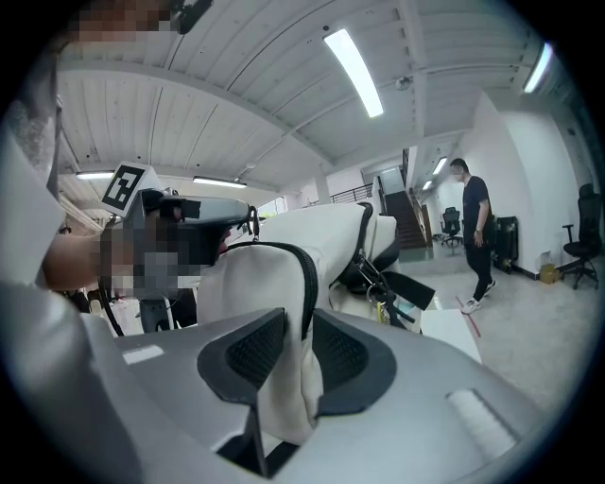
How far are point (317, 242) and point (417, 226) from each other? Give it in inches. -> Approx. 232.6 inches.
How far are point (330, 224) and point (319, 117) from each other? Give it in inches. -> Approx. 98.4 inches.
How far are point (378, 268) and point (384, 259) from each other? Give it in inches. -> Approx. 0.5 inches.
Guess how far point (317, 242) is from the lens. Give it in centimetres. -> Approx. 15.2 centimetres.
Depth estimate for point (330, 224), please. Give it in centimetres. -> Approx. 17.3 centimetres.
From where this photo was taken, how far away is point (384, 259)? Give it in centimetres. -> Approx. 15.2 centimetres.
